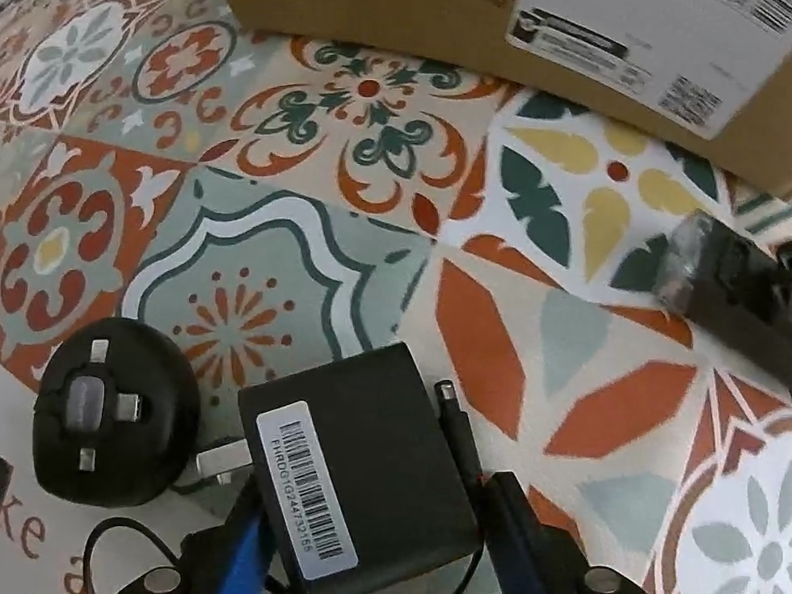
The estimated width of the black adapter located at x=362, y=485 is 4.0cm.
